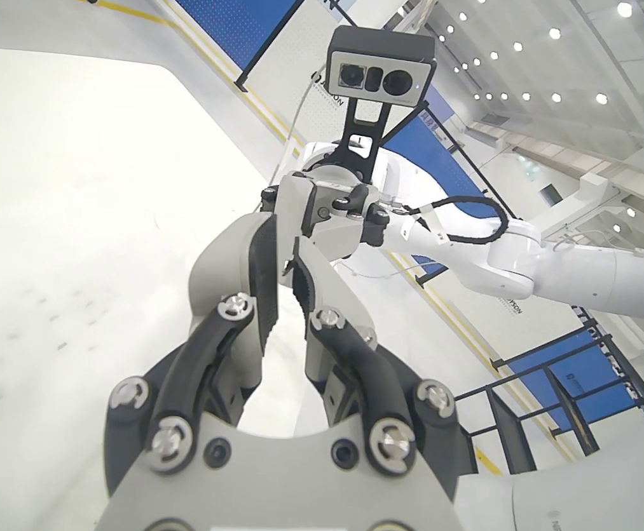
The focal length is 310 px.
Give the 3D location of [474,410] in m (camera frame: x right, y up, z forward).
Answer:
(1.157, -1.105, 2.484)

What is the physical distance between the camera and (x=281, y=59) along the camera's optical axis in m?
2.612

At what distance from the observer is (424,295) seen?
334.9 centimetres

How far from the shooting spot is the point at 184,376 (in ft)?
0.216

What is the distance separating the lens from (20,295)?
0.694 ft

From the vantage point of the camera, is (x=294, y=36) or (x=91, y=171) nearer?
(x=91, y=171)

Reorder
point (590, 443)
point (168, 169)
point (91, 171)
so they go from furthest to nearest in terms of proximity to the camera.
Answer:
point (590, 443), point (168, 169), point (91, 171)

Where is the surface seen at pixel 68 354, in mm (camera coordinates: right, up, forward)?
(-204, -74, 223)

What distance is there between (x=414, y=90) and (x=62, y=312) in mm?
321

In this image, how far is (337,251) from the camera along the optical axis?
6.72 inches

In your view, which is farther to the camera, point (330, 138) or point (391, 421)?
point (330, 138)

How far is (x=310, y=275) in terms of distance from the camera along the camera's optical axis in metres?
0.106

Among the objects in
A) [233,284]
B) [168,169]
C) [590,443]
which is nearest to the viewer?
[233,284]

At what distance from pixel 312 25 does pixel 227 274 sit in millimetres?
3132

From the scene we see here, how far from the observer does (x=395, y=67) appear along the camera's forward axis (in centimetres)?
18.1

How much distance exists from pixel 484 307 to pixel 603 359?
127.7 cm

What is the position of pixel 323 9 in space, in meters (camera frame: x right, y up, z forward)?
(0.026, 2.161, 2.373)

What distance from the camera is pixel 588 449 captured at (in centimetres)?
151.5

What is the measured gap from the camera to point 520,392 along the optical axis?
12.719 ft

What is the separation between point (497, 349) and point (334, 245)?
4.231m

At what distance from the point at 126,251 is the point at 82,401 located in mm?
153

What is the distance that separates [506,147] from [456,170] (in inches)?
165.21

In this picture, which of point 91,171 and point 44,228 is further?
point 91,171
